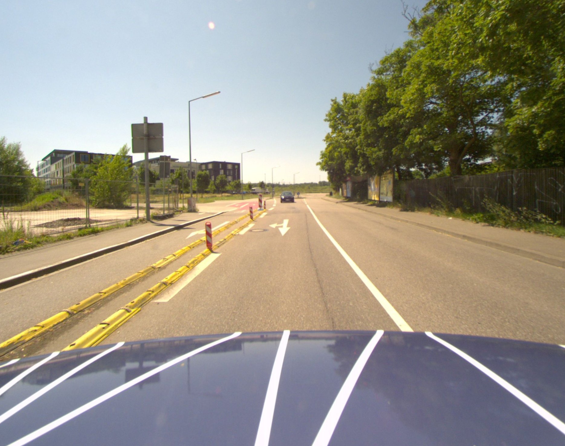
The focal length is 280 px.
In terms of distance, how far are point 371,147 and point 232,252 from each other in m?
16.6

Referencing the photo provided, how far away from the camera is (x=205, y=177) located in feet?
228

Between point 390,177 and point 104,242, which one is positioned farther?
point 390,177

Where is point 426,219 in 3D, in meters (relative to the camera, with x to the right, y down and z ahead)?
(7.02, -0.21, 13.38)

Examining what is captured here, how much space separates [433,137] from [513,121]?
4.88m

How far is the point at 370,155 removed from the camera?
17.8m

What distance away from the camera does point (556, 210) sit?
8.06 meters

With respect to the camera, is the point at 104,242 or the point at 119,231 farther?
the point at 119,231

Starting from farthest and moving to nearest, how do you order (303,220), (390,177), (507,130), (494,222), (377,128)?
(390,177), (377,128), (303,220), (494,222), (507,130)

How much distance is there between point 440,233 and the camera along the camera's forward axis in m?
9.47

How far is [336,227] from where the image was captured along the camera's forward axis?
12.0 m

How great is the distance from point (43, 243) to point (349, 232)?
9918 mm

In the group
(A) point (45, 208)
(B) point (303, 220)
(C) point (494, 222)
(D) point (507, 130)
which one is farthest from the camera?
(A) point (45, 208)

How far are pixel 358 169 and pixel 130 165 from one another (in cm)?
2321

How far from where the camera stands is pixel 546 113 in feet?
20.5

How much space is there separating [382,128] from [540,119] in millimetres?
11357

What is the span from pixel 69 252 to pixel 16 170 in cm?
3910

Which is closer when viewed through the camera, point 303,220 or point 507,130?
point 507,130

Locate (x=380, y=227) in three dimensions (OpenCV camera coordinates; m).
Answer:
(4.27, 0.15, 11.97)

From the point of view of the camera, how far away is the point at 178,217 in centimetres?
1700

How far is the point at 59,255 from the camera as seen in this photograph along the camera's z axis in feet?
25.1

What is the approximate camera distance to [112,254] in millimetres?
7970

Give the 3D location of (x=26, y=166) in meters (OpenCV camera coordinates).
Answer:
(-33.29, -7.53, 36.01)
